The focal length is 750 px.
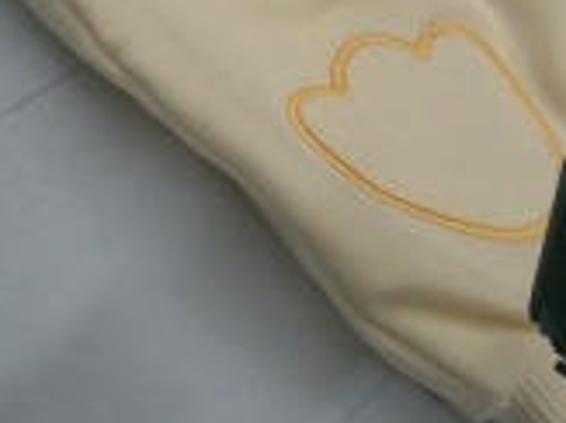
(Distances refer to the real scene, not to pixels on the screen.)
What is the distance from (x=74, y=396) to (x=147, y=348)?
0.016 m

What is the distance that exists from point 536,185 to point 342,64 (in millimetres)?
46

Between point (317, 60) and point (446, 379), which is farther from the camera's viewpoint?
point (317, 60)

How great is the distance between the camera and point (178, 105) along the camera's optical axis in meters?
0.136

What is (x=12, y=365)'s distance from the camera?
0.128 metres

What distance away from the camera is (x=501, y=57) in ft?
0.585

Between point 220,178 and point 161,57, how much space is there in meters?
0.030

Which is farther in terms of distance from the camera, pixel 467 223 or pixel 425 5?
pixel 425 5

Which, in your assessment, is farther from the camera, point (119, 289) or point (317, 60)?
point (317, 60)

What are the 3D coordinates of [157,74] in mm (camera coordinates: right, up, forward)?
(-23, 25, 138)

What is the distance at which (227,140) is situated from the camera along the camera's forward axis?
0.134m

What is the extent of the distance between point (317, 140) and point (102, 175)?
0.144ft

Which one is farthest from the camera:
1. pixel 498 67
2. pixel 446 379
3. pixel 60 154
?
pixel 498 67

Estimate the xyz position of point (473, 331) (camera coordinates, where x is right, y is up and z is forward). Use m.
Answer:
(0.031, -0.020, 0.129)

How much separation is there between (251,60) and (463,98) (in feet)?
0.152

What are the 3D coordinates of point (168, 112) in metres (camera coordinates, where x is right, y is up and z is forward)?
(-0.021, 0.018, 0.137)

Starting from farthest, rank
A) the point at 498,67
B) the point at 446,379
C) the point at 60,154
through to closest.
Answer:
the point at 498,67
the point at 60,154
the point at 446,379

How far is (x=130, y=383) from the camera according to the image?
5.24 inches

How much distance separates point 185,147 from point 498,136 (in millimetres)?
64

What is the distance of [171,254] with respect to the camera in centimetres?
14.7

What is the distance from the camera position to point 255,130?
0.446 ft

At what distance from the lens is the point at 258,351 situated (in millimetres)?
143

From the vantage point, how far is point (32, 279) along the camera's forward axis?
0.137 meters
